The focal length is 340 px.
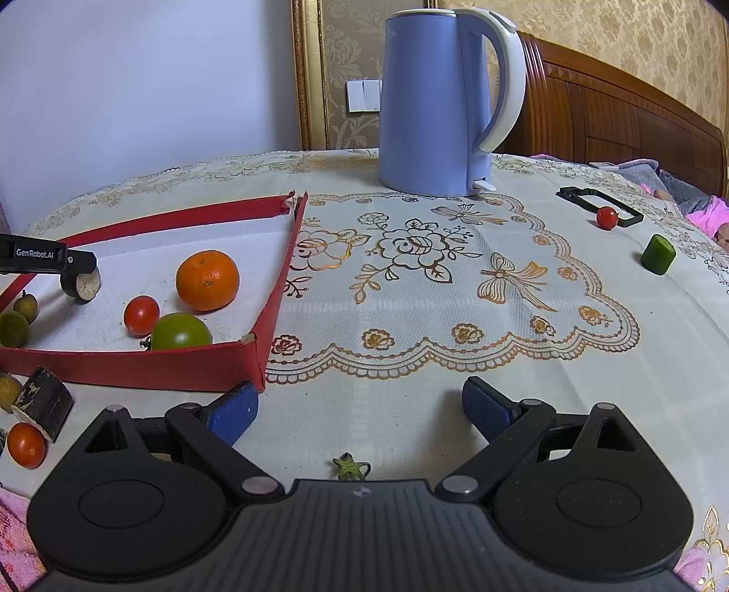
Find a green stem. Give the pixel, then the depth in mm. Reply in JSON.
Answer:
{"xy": [351, 468], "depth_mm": 130}

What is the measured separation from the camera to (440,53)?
0.953ft

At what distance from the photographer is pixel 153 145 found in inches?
31.81

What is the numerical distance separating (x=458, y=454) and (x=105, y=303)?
28.7 cm

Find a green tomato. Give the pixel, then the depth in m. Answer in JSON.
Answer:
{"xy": [181, 331], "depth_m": 0.160}

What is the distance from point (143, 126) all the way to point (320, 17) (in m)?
0.598

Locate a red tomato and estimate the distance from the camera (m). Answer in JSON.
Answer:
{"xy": [607, 217], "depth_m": 0.309}

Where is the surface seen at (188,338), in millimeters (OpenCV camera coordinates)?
(-89, 18, 160)

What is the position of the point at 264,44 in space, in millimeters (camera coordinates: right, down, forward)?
(-271, -725, 718)

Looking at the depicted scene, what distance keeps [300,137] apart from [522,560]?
93.6cm

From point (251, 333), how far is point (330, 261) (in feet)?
0.418

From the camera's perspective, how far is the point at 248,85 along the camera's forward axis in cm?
78.1

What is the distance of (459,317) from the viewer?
20.6 centimetres

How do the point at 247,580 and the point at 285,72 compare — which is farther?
the point at 285,72

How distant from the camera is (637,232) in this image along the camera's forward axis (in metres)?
0.318

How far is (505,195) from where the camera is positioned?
394 millimetres

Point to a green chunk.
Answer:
(657, 254)

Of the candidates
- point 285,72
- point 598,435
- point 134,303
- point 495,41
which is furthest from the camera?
point 285,72

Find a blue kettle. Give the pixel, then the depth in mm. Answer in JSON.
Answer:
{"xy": [440, 98], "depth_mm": 320}

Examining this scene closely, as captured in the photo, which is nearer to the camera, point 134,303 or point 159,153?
point 134,303

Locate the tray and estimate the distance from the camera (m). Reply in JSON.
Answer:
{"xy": [137, 367], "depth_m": 0.147}

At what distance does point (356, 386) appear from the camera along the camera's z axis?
0.550 feet

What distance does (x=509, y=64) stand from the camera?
0.252 m
